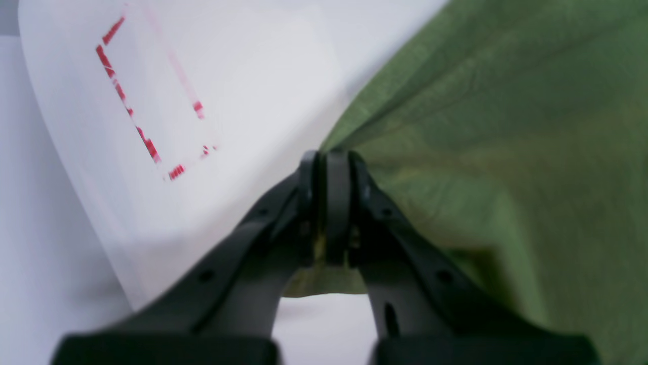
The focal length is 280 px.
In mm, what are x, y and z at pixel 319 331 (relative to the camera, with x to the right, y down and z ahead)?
(-9, 122, 230)

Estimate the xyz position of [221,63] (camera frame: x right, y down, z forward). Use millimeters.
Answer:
(-87, -98, 222)

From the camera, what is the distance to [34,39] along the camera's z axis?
0.326 meters

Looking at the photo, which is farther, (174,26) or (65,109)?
(65,109)

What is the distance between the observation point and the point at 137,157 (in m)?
0.281

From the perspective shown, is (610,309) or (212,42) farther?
(212,42)

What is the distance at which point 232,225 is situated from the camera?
24.6 centimetres

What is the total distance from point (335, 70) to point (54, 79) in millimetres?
359

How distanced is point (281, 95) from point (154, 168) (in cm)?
16.2

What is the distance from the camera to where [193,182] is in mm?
256

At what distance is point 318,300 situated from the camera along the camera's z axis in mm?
224

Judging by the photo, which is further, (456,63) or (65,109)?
(65,109)

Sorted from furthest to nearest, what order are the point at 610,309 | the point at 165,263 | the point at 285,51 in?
1. the point at 165,263
2. the point at 285,51
3. the point at 610,309

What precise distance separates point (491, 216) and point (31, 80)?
534 millimetres

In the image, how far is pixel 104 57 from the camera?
0.276 m

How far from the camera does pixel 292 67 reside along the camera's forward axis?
0.198 meters

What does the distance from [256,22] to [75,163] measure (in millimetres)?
300

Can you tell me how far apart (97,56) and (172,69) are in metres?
0.111

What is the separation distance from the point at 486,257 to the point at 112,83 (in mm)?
363

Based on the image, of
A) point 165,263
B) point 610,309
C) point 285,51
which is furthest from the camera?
point 165,263

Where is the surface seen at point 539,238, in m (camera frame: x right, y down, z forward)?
(0.111, 0.028, 0.145)

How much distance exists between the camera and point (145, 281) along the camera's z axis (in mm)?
308

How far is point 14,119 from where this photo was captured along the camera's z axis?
0.377 m
